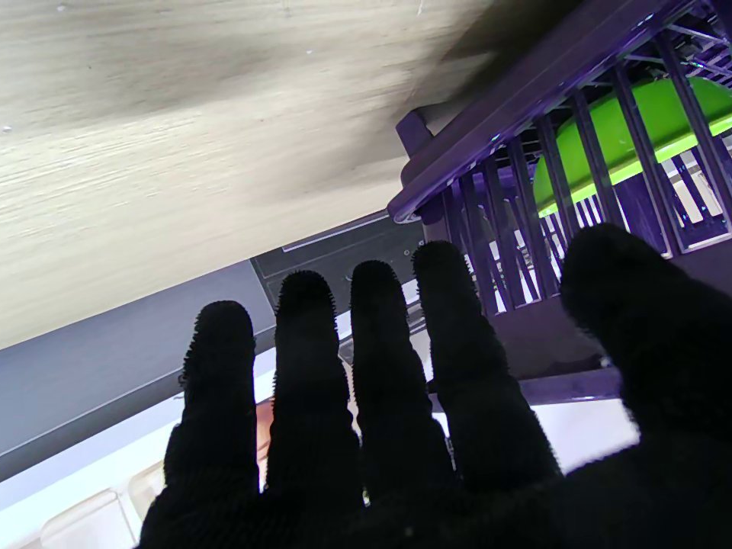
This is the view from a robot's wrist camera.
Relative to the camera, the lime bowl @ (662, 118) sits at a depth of 202 mm.
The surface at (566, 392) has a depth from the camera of 173 mm.
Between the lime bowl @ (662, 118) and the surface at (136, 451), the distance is 549 mm.
